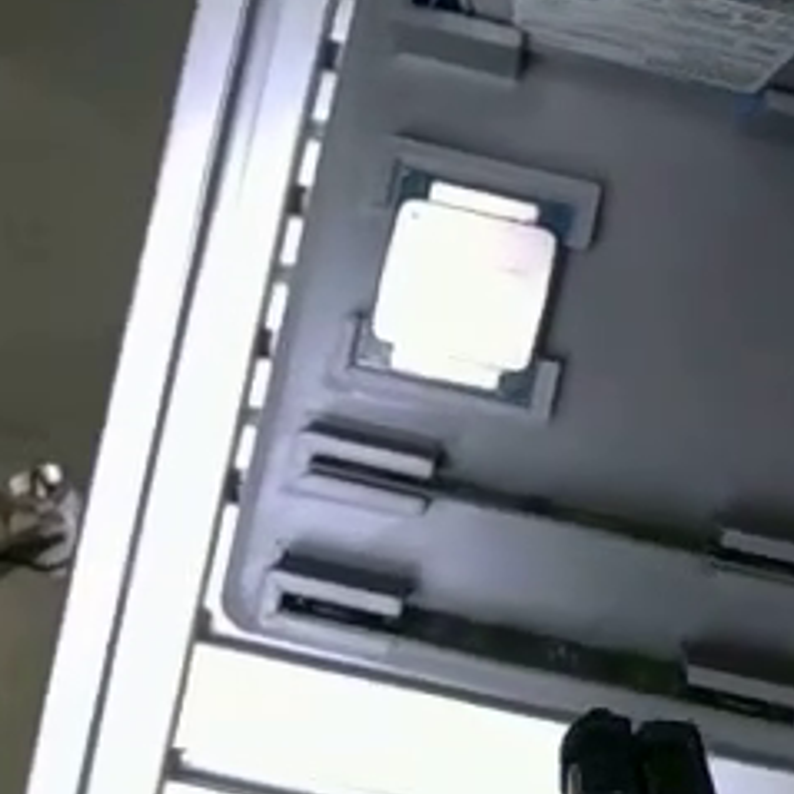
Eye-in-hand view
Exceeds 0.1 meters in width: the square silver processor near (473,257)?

no

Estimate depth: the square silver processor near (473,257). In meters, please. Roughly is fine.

I'd say 0.33 meters.

